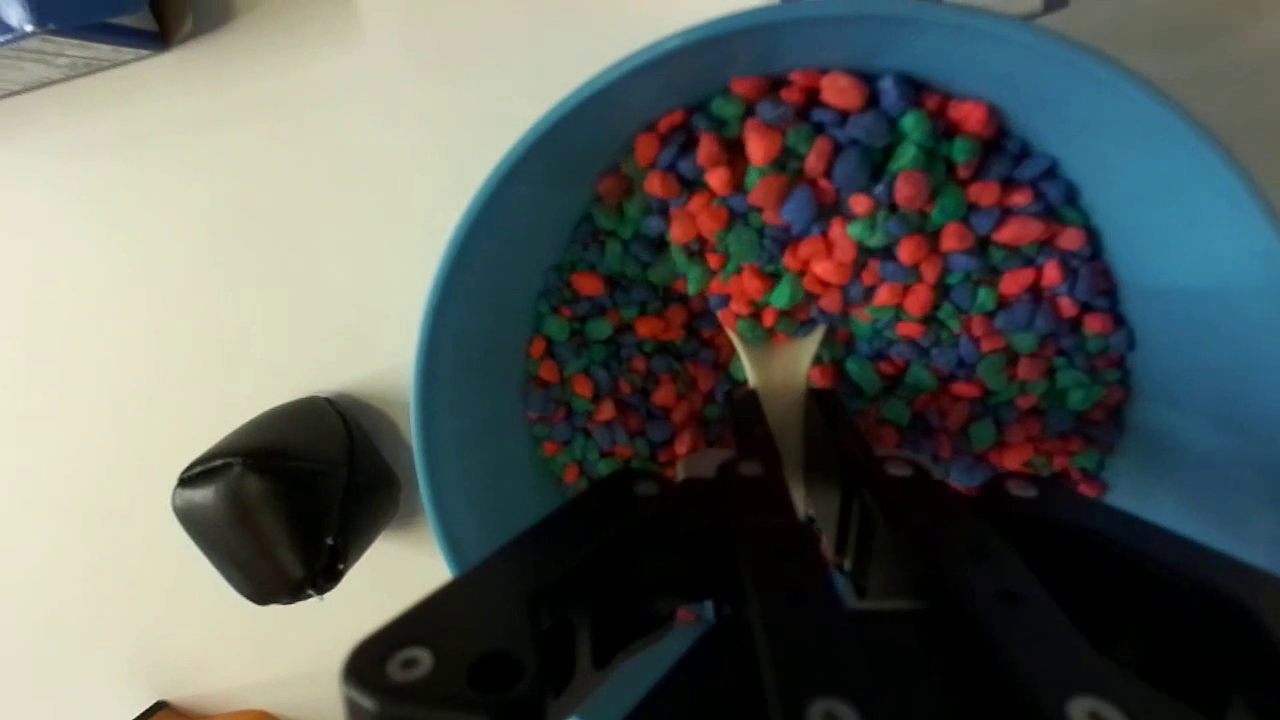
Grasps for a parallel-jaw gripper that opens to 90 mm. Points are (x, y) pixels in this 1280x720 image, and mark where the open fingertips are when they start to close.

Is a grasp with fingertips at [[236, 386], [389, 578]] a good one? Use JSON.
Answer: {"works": true}

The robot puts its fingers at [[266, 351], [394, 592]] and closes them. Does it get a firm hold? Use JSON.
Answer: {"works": true}

